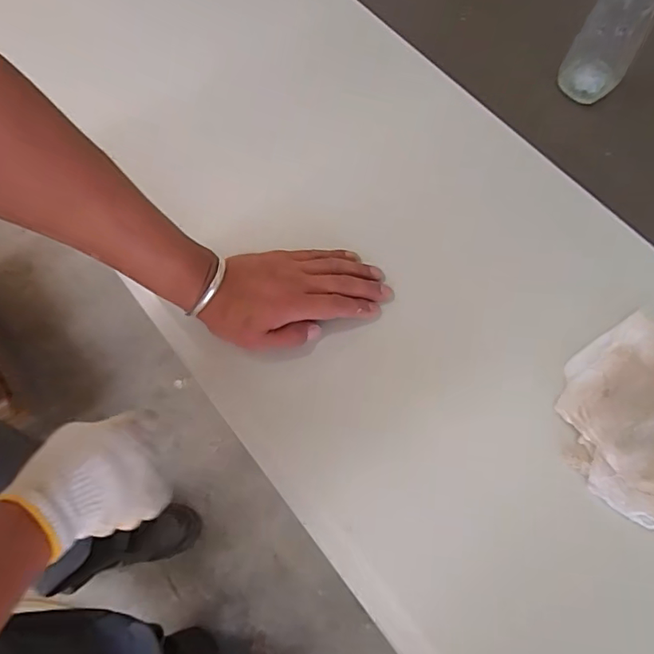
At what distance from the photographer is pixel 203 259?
464 mm

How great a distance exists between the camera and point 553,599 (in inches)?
15.11

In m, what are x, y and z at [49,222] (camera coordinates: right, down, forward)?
(-0.194, -0.075, 0.377)

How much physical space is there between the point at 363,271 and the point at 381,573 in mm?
263

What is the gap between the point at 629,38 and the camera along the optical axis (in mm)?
544

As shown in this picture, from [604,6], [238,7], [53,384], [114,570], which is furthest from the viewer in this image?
[53,384]

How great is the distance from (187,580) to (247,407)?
708mm

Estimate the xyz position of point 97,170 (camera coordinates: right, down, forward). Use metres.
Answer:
(-0.162, -0.113, 0.379)

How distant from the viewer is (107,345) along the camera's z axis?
4.019ft

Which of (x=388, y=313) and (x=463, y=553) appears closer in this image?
(x=463, y=553)

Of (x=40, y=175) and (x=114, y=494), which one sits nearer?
(x=40, y=175)

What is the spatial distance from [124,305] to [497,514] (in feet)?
3.449

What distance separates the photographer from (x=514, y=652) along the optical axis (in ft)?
1.240

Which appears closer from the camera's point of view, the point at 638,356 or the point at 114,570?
the point at 638,356

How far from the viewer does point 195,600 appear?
100.8cm

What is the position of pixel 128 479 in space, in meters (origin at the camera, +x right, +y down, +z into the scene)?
(-0.171, 0.133, 0.468)

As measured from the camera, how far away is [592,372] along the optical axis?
441mm

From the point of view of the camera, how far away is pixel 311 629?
0.980m

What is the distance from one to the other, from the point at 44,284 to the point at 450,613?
120.0 cm

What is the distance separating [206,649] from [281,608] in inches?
5.53

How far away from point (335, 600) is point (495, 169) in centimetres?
82.6

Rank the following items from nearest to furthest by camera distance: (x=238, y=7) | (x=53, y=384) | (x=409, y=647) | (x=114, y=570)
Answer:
(x=409, y=647) < (x=238, y=7) < (x=114, y=570) < (x=53, y=384)

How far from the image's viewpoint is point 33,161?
33.8cm
